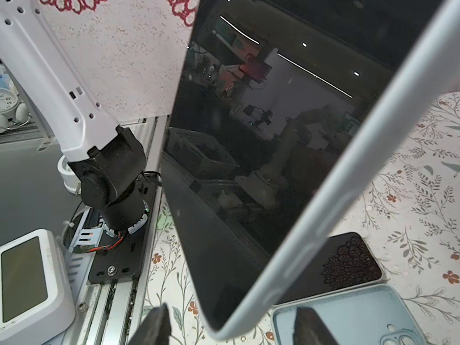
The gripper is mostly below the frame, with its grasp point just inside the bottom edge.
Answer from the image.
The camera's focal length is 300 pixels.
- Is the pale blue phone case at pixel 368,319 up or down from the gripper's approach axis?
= down
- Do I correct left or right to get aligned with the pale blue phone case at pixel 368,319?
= right
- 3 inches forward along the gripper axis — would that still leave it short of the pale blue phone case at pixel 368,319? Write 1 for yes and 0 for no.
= 1
